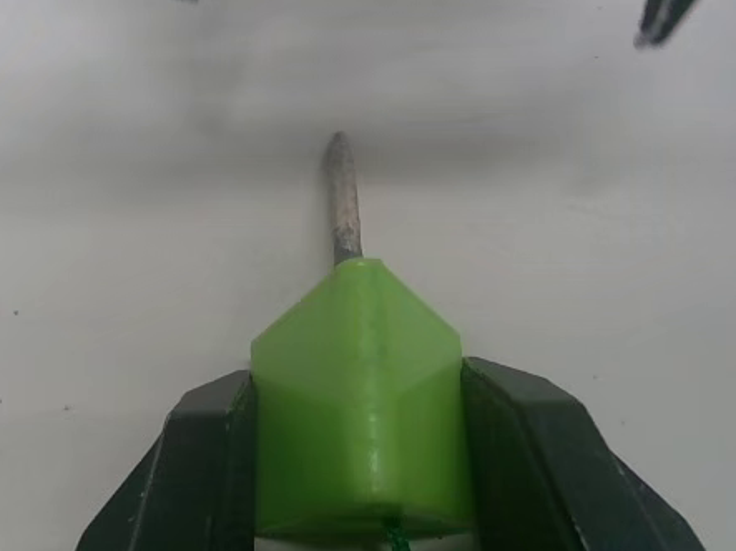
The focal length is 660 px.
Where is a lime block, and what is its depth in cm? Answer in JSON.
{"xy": [356, 399], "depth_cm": 7.7}
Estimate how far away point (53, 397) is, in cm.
10.4
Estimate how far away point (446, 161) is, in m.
0.125
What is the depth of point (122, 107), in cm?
13.7
